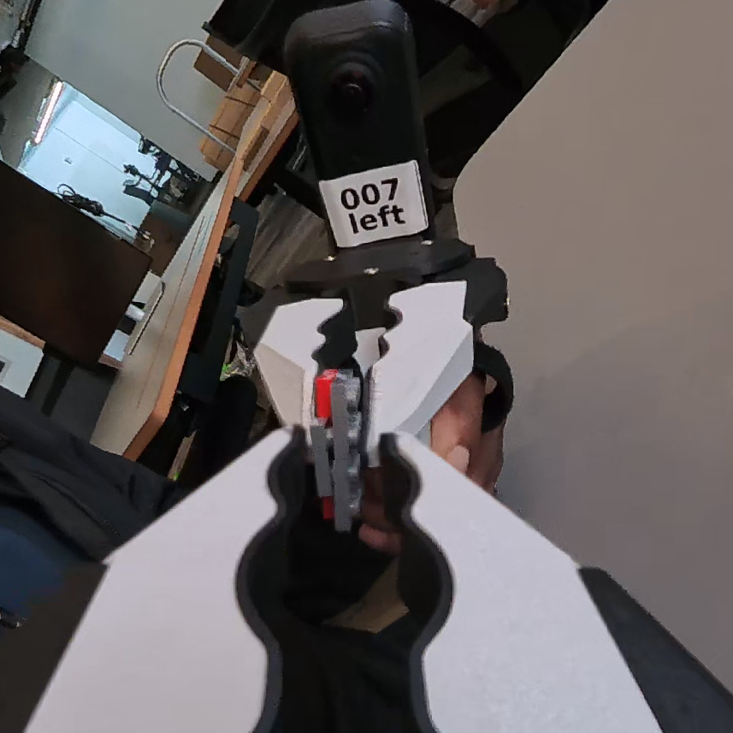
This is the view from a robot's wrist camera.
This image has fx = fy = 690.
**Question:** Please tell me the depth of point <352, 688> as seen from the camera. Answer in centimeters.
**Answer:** 32.3 centimeters

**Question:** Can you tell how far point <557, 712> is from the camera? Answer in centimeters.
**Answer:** 7.0 centimeters

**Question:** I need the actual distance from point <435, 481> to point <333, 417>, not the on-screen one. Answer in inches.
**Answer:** 1.5 inches

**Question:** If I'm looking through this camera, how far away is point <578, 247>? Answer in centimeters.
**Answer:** 38.2 centimeters

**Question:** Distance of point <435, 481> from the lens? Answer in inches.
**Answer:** 4.4 inches

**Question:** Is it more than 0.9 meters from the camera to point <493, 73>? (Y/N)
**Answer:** Y

